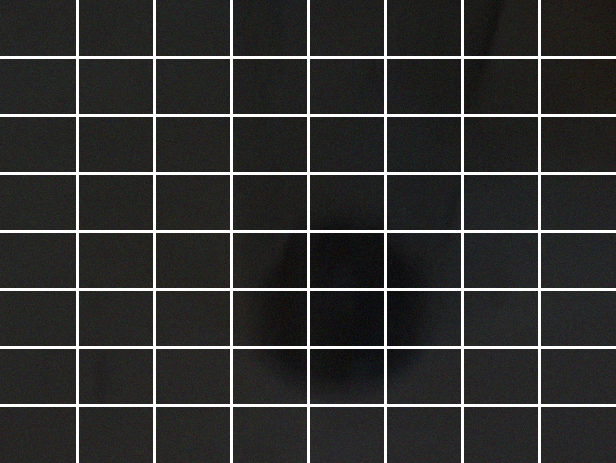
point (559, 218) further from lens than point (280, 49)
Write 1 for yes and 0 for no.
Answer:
1
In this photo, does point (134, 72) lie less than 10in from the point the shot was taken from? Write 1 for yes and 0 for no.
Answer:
0
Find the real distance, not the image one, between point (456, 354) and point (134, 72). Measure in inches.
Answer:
About 4.6in, straight-line.
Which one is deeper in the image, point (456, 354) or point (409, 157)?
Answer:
Point (456, 354) is more distant.
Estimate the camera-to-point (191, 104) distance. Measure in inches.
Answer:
Looks like 12.9in.
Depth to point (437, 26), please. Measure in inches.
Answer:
Roughly 7.7in from the viewpoint.
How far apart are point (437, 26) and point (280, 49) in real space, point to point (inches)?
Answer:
Around 1.0in.
